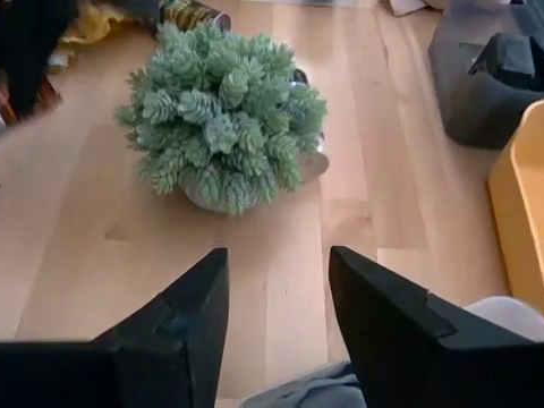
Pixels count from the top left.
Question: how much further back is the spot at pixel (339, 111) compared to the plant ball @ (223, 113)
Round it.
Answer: around 18cm

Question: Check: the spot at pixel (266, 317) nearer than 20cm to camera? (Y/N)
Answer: N

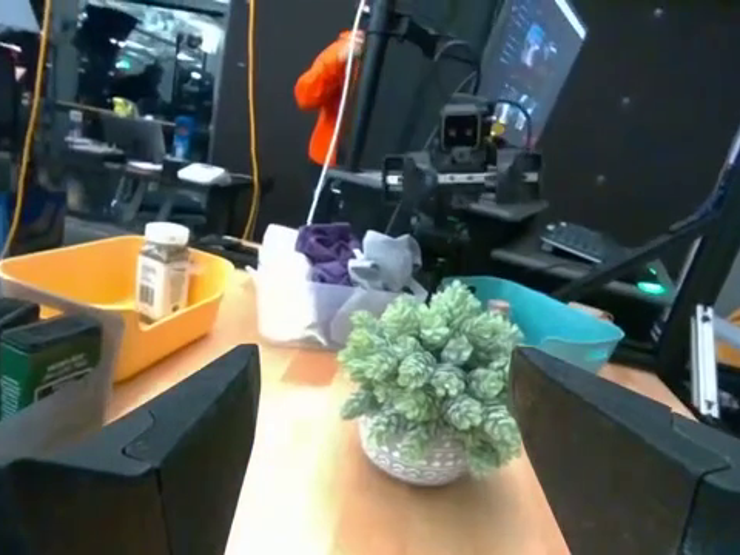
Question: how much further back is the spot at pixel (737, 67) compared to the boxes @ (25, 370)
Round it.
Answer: around 224cm

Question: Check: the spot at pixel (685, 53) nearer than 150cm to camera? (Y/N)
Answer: N

